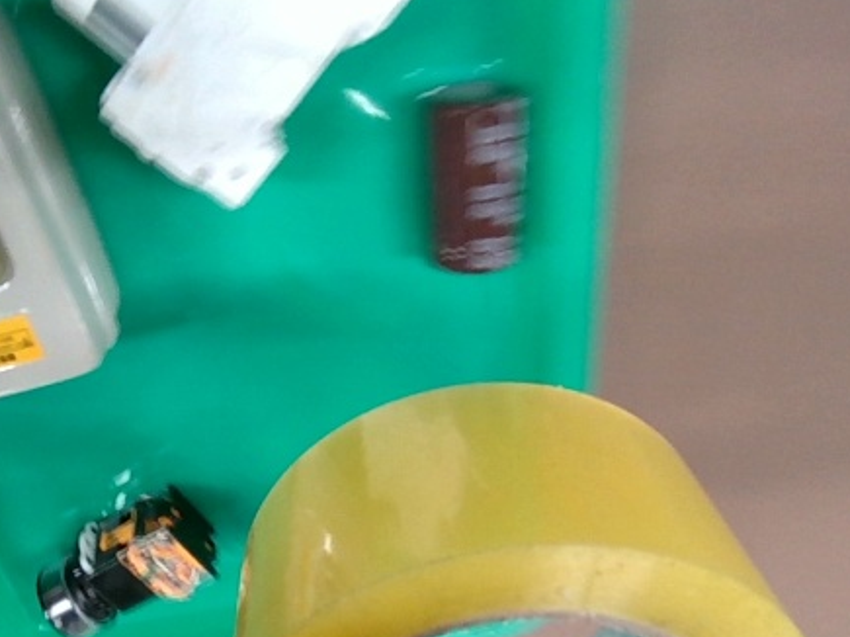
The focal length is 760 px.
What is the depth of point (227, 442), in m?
0.294
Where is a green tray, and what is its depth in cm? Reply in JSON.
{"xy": [278, 317], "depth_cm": 26.5}
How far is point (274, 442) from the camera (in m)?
0.296
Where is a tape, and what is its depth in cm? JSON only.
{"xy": [485, 503], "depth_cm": 12.1}
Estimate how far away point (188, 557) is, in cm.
29.0
